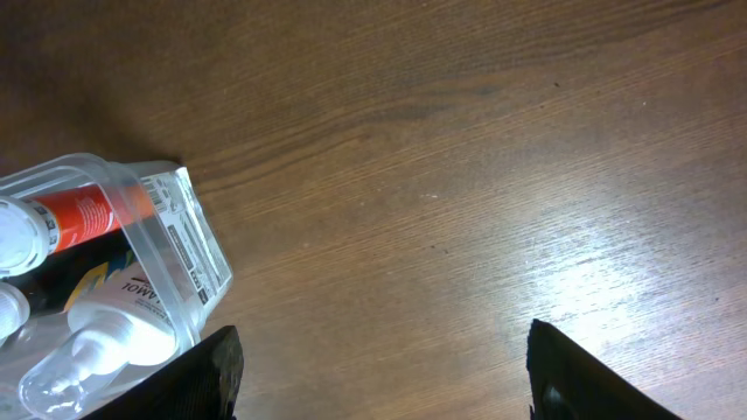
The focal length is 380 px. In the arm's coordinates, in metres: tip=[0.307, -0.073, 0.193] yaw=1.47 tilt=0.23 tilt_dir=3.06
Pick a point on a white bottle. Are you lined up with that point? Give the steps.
White bottle: pixel (118, 320)
Spot straight below the gripper: (372, 200)
Offset right in the picture ≈ -0.141 m
Offset up in the picture ≈ -0.050 m
Picture right, in the arm's axes = (cos(yaw), sin(yaw)) = (cos(1.47), sin(1.47)) = (0.101, 0.995)
Picture up, in the arm's axes = (-sin(yaw), cos(yaw)) = (-0.995, 0.101)
Move = offset right × picture right + offset up × picture up = -0.141 × (0.101, 0.995) + (-0.050) × (-0.995, 0.101) = (0.036, -0.145) m
Target = tip + move = (0.307, -0.073) + (0.036, -0.145) = (0.343, -0.218) m
Distance to move = √(0.036² + (-0.145)²) = 0.149 m
Lined up (within 0.02 m)? 0.149 ≥ 0.02, so no
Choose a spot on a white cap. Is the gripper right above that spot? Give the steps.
White cap: pixel (25, 233)
Spot straight below the gripper: (372, 200)
Offset right in the picture ≈ -0.145 m
Offset up in the picture ≈ 0.010 m (measured parallel to the ground, though from here the point appears below the landing spot)
Picture right, in the arm's axes = (cos(yaw), sin(yaw)) = (cos(1.47), sin(1.47)) = (0.101, 0.995)
Picture up, in the arm's axes = (-sin(yaw), cos(yaw)) = (-0.995, 0.101)
Move = offset right × picture right + offset up × picture up = -0.145 × (0.101, 0.995) + 0.010 × (-0.995, 0.101) = (-0.025, -0.143) m
Target = tip + move = (0.307, -0.073) + (-0.025, -0.143) = (0.282, -0.216) m
Distance to move = √((-0.025)² + (-0.143)²) = 0.145 m
Lined up (within 0.02 m)? 0.145 ≥ 0.02, so no
